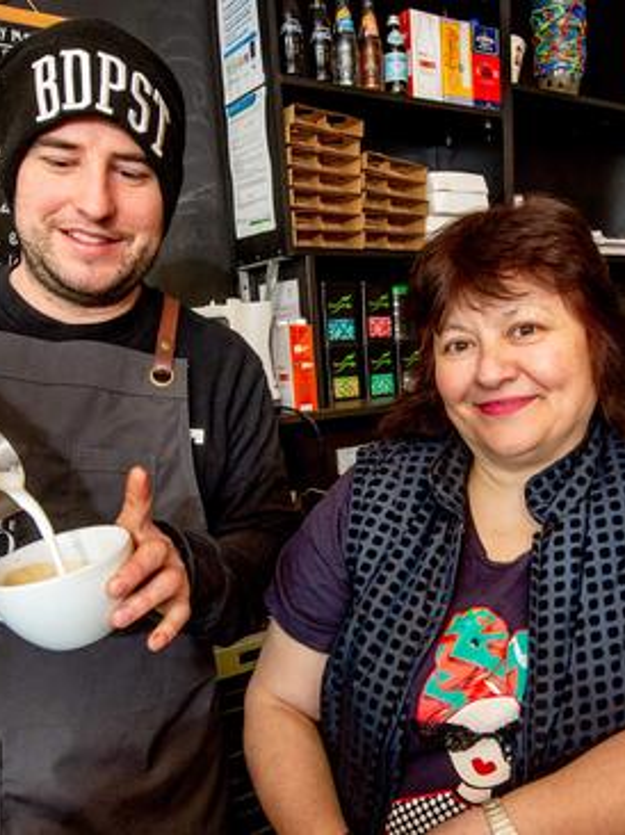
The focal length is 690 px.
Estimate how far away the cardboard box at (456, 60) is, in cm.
233.7
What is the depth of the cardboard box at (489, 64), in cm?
241.4
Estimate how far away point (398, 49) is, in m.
2.229
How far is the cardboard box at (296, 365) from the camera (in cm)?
212.3
